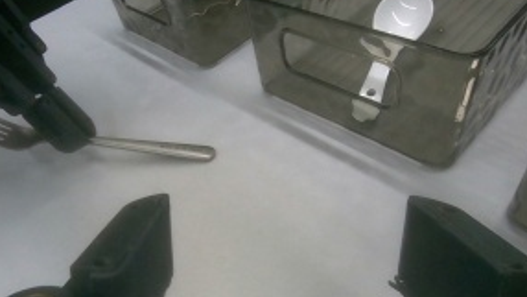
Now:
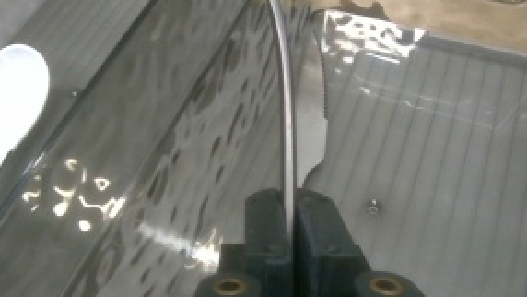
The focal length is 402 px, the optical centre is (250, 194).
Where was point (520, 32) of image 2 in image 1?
out of view
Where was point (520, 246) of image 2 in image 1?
out of view
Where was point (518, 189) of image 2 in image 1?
out of view
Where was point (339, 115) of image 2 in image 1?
out of view
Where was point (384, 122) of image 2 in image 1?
out of view
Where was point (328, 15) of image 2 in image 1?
out of view
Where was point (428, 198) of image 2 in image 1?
out of view
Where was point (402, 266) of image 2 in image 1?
out of view
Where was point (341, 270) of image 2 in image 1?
on the gripper
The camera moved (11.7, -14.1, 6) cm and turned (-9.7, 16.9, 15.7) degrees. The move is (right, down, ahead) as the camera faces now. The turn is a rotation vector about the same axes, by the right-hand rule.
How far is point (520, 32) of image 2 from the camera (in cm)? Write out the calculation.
In image 1: out of view, so can't triangulate
Estimated depth ≈ 22.7 cm
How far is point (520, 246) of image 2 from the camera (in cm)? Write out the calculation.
In image 1: out of view, so can't triangulate
Estimated depth ≈ 18.6 cm
